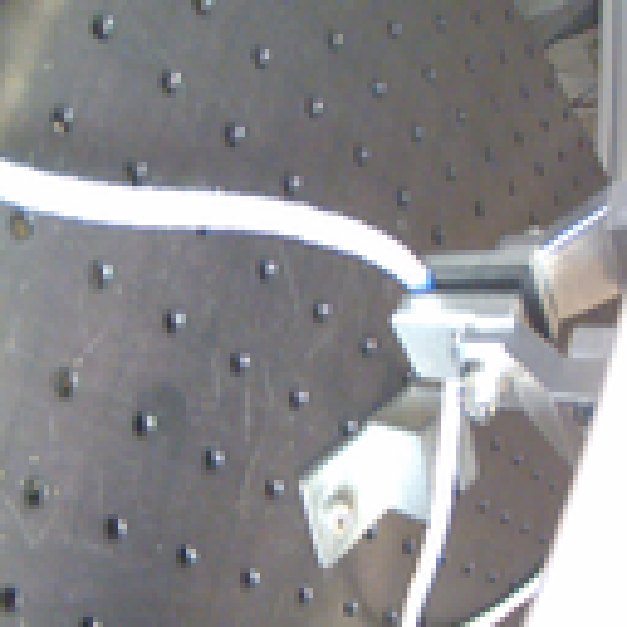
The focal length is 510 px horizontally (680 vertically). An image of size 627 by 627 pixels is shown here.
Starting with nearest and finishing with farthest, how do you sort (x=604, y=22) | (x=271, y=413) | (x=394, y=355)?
1. (x=271, y=413)
2. (x=394, y=355)
3. (x=604, y=22)

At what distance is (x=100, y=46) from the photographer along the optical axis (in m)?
0.134

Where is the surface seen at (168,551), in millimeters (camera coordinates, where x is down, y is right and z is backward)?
(54, -43, -146)

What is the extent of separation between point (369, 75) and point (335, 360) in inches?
3.38

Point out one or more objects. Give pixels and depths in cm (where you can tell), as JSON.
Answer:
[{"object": "metal clip", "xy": [379, 487], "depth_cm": 19.3}, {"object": "cable", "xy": [222, 222]}]

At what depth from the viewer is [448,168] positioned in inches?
8.99

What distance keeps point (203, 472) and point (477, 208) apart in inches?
6.46

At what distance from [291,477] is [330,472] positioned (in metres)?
0.015

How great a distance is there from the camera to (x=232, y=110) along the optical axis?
16.0 cm

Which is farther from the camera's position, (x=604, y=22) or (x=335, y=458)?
(x=604, y=22)

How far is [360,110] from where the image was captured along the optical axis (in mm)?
193

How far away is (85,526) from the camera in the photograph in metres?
0.131

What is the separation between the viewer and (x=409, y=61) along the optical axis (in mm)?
211

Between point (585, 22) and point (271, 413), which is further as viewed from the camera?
point (585, 22)

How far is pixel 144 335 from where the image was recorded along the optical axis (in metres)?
0.143

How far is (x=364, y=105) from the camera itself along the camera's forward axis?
195mm

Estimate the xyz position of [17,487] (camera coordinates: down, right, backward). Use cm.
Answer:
(3.5, -7.8, -12.0)

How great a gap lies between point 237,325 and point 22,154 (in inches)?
2.98
